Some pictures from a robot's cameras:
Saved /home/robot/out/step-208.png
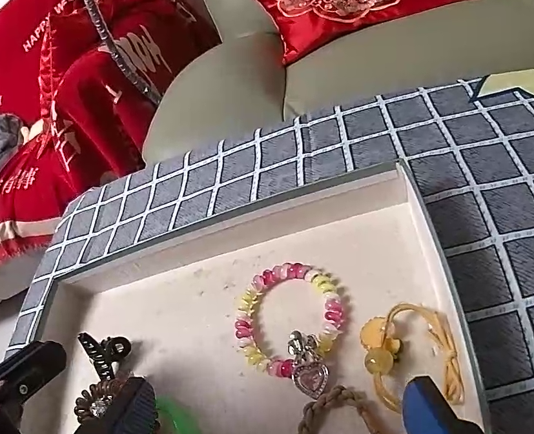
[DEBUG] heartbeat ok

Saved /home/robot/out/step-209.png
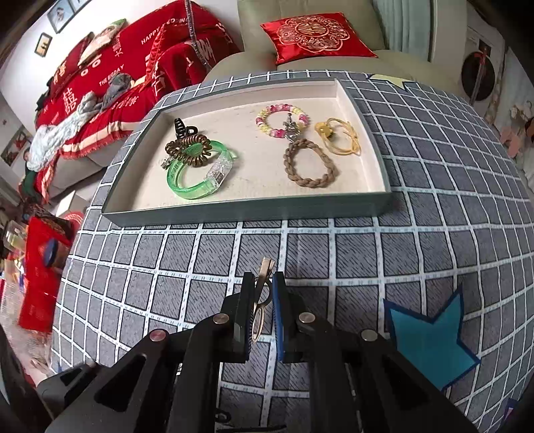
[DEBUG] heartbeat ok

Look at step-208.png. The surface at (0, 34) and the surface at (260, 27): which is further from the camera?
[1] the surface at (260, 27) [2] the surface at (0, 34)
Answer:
[2] the surface at (0, 34)
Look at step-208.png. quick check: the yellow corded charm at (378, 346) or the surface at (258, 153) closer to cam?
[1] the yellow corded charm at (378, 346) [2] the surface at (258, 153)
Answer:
[1] the yellow corded charm at (378, 346)
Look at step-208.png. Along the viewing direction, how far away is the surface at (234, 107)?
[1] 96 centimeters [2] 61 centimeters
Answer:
[2] 61 centimeters
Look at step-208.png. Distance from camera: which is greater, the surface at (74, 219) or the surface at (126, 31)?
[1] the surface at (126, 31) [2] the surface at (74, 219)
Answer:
[1] the surface at (126, 31)
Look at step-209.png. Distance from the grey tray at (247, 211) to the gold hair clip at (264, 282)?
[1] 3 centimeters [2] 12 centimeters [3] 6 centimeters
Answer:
[3] 6 centimeters
